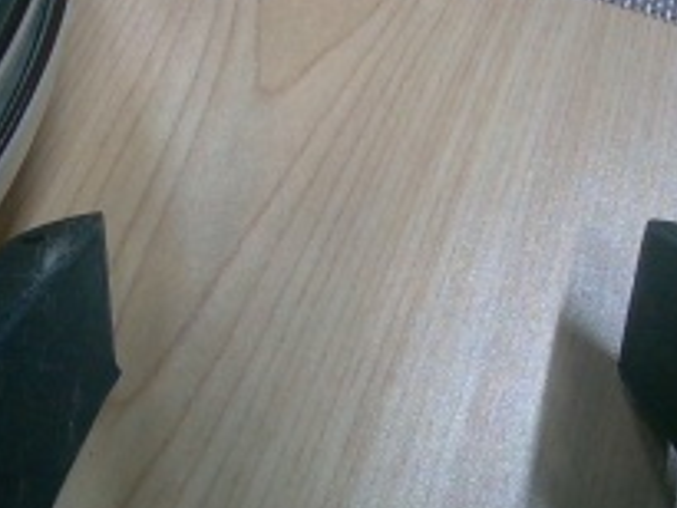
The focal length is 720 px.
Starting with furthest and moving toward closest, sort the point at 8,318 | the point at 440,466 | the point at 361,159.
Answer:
the point at 361,159 > the point at 440,466 > the point at 8,318

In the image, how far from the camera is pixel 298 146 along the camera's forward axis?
0.12 meters

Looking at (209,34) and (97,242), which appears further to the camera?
(209,34)

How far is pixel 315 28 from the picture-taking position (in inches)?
5.14

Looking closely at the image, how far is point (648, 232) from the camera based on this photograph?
8.9 cm

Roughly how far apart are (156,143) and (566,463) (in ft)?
0.26

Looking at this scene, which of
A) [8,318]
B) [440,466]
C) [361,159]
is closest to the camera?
[8,318]

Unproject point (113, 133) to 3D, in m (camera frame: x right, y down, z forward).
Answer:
(-0.038, -0.020, 0.118)

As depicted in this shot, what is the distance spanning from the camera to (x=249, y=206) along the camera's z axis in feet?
0.37

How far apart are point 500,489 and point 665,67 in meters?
0.08

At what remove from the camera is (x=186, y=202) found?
0.11m

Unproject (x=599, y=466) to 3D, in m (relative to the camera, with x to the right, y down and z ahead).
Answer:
(0.035, 0.029, 0.098)

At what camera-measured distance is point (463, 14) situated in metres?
0.13

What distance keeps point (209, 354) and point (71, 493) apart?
2.6cm

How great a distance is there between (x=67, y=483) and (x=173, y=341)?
0.92 inches

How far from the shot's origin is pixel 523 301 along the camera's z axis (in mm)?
108

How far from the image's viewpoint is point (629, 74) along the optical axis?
0.13 meters

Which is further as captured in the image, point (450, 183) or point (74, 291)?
point (450, 183)

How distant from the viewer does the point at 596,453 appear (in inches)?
3.89

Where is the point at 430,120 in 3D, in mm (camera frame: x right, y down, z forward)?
(15, -23, 122)

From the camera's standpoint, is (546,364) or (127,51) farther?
(127,51)

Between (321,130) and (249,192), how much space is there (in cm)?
1.7

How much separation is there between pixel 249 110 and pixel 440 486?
67mm
